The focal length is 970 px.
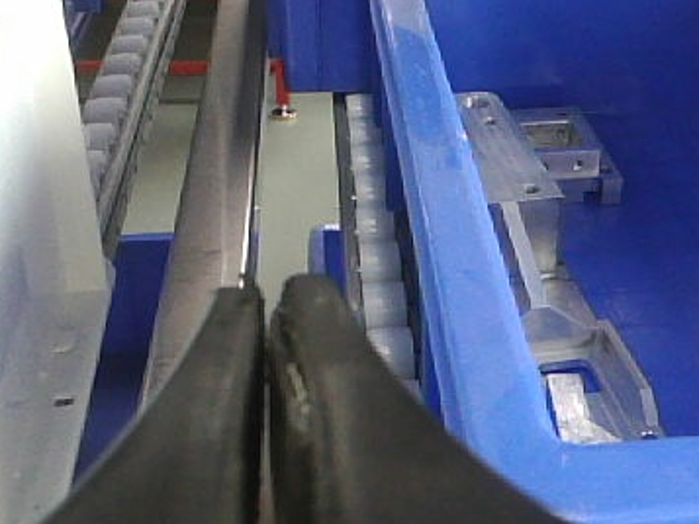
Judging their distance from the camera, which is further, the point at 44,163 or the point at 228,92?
the point at 228,92

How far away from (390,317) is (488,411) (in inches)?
10.72

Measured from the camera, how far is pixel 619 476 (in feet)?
0.565

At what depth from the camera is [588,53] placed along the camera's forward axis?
1.900 feet

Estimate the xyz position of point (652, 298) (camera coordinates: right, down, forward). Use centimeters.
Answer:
(14.3, 1.7, 45.1)

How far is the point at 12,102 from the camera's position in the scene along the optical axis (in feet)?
1.093

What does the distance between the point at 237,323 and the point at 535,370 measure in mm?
95

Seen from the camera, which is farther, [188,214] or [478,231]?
[188,214]

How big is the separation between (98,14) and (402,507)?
84.2 centimetres

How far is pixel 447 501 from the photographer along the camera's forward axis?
7.5 cm

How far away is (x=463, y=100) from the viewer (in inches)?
20.71

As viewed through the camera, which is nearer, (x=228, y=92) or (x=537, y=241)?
(x=537, y=241)

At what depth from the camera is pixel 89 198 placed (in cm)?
43.0

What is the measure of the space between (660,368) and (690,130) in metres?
0.229

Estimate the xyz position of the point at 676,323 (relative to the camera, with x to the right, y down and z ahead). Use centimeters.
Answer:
(14.8, 2.8, 43.6)

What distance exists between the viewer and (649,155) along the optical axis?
22.18 inches

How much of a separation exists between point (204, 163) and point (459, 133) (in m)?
0.285

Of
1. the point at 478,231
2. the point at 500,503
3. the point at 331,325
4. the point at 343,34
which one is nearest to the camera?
the point at 500,503

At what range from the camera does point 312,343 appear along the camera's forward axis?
0.106 metres

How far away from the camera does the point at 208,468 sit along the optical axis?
8.1 centimetres

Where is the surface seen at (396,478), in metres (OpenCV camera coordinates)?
(0.004, 0.017, 0.078)

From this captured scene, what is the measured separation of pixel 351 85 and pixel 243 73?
0.237 feet

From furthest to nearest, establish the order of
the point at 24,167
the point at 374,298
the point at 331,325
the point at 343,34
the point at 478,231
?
the point at 343,34
the point at 374,298
the point at 24,167
the point at 478,231
the point at 331,325
